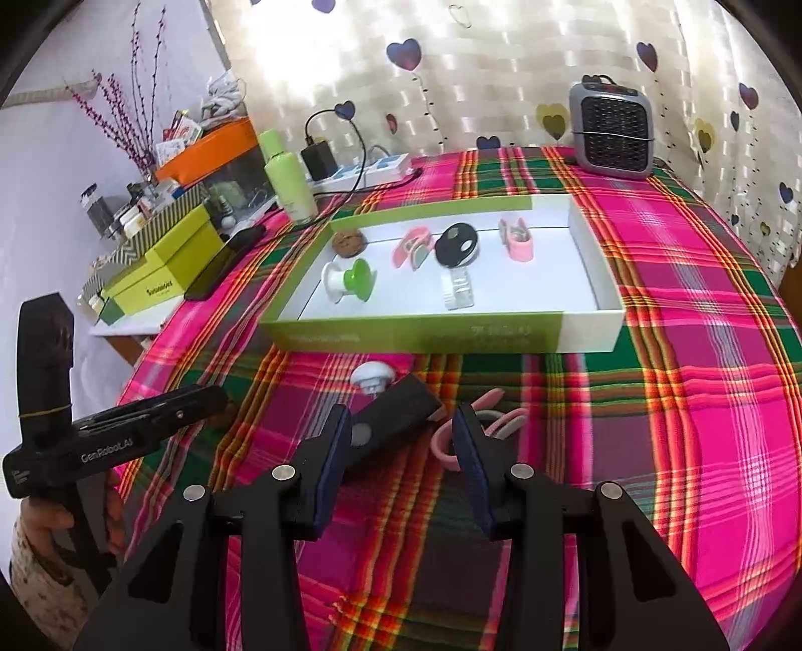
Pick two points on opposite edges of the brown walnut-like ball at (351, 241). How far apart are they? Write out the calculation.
True size ≈ 3.2 cm
Edge pixels: (334, 250), (363, 235)
Size in pixels = √((363 - 334)² + (250 - 235)²) = 33 px
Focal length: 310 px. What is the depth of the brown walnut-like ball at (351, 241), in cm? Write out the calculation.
Distance = focal length · true size / size in pixels = 310 · 3.2 / 33 = 30.1 cm
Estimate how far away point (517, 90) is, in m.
0.39
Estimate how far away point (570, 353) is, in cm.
16.5
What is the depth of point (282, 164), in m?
0.36
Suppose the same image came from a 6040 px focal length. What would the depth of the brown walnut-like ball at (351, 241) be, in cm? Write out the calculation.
Distance = focal length · true size / size in pixels = 6040 · 3.2 / 33 = 585.7 cm
